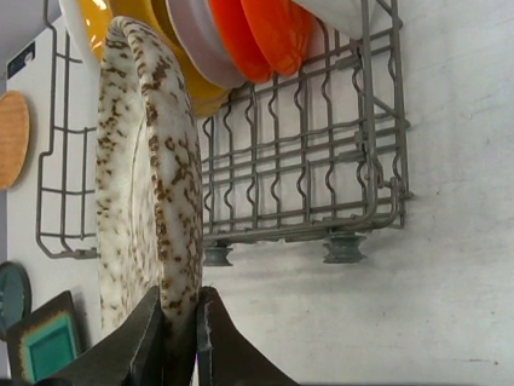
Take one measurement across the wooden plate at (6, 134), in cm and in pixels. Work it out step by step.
Physical size ≈ 17.6 cm
Edges: (6, 92), (6, 188)
Apparent size = 188 - 92 = 96 px
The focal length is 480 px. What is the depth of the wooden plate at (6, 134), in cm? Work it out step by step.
Depth = focal length · physical size / apparent size = 480 · 17.6 / 96 = 88.0 cm
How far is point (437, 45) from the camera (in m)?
0.369
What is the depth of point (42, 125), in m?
0.798
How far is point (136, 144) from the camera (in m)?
0.195
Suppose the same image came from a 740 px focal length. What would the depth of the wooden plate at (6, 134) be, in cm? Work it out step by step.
Depth = focal length · physical size / apparent size = 740 · 17.6 / 96 = 135.7 cm
